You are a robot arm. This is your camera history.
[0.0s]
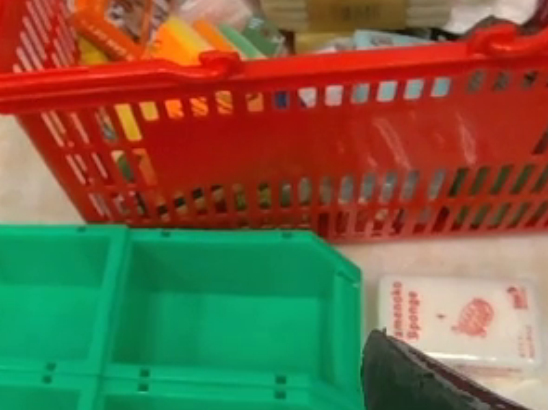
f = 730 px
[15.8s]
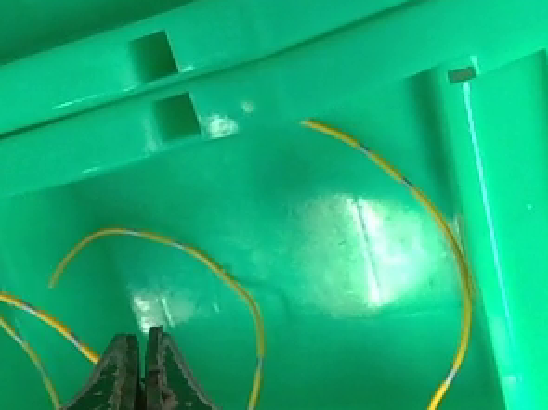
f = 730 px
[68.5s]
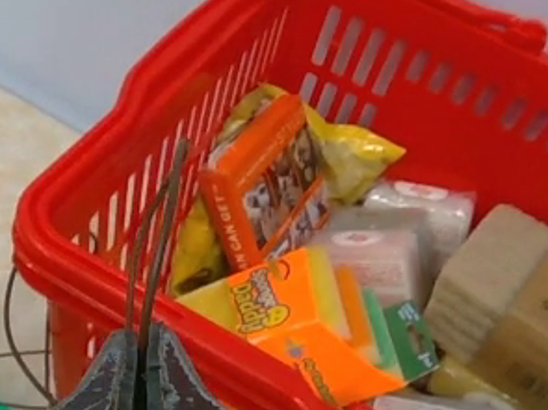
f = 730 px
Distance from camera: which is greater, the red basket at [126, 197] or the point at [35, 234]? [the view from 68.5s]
Comparing the red basket at [126, 197] with the point at [35, 234], the object at greater depth is the red basket at [126, 197].
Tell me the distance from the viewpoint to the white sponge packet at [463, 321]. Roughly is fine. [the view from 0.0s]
The white sponge packet at [463, 321] sits 55 centimeters from the camera.
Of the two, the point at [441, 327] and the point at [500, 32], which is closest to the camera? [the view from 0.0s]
Comparing how far the point at [441, 327] and the point at [500, 32] are from the camera, the nearer is the point at [500, 32].
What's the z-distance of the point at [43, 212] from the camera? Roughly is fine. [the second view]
The camera is separated from the point at [43, 212] by 21 centimeters.
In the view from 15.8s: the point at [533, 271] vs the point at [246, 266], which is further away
Comparing the point at [246, 266] and the point at [533, 271], the more distant object is the point at [246, 266].
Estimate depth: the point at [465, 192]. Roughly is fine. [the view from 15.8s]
The range from the camera to the point at [465, 192] is 14 centimeters.
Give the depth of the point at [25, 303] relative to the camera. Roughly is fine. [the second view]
The point at [25, 303] lies at roughly 22 centimeters from the camera.
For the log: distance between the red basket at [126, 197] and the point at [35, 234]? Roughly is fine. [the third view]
In the real scene, the red basket at [126, 197] and the point at [35, 234] are separated by 9 centimeters, point to point.
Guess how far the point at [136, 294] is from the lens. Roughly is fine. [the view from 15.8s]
From the lens, the point at [136, 294] is about 22 centimeters away.
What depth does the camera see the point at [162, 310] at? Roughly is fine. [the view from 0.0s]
Measured from the camera, the point at [162, 310] is 58 centimeters away.
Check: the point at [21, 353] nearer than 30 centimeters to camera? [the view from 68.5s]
no
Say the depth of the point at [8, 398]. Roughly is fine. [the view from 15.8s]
The photo places the point at [8, 398] at a depth of 22 centimeters.
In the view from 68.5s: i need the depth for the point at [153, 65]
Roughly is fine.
From the lens, the point at [153, 65] is about 33 centimeters away.
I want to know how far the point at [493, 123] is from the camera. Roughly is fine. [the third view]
Seen from the camera, the point at [493, 123] lies at a depth of 49 centimeters.
